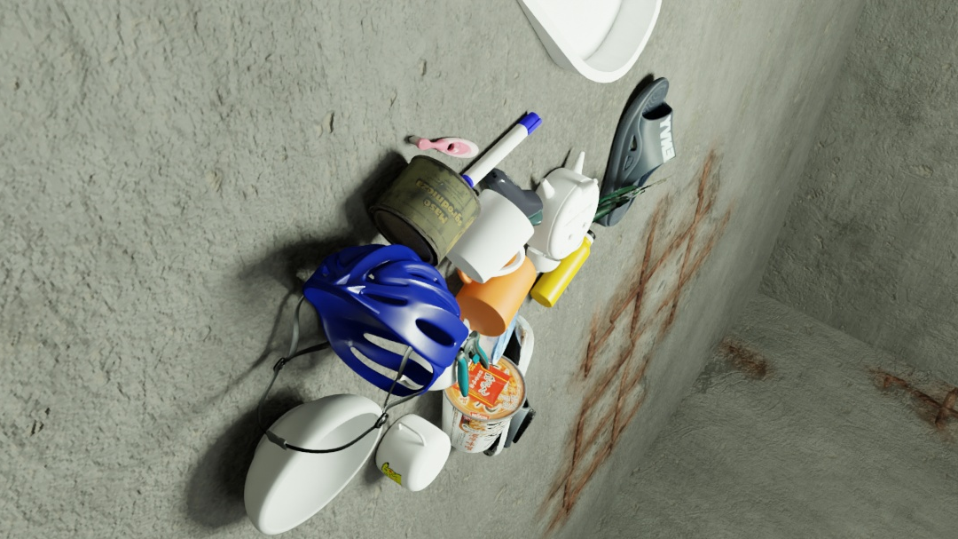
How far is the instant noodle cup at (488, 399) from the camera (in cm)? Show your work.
Edge pixels: (478, 363), (478, 453)
Real span ≈ 13.3 cm
Apparent span = 453 - 363 = 90 px
Focal length ≈ 810 px
Depth = focal length * real span / apparent span = 810 * 13.3 / 90 = 119.7 cm
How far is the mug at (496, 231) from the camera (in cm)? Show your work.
Edge pixels: (511, 202), (470, 279)
Real span ≈ 10.7 cm
Apparent span = sqrt((511 - 470)^2 + (279 - 202)^2) = 87 px
Depth = focal length * real span / apparent span = 810 * 10.7 / 87 = 99.6 cm
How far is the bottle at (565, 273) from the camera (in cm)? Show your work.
Edge pixels: (591, 231), (539, 304)
Real span ≈ 14.5 cm
Apparent span = sqrt((591 - 539)^2 + (304 - 231)^2) = 90 px
Depth = focal length * real span / apparent span = 810 * 14.5 / 90 = 130.5 cm
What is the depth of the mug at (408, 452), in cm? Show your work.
Edge pixels: (431, 423), (393, 481)
Real span ≈ 9.6 cm
Apparent span = sqrt((431 - 393)^2 + (481 - 423)^2) = 69 px
Depth = focal length * real span / apparent span = 810 * 9.6 / 69 = 112.7 cm
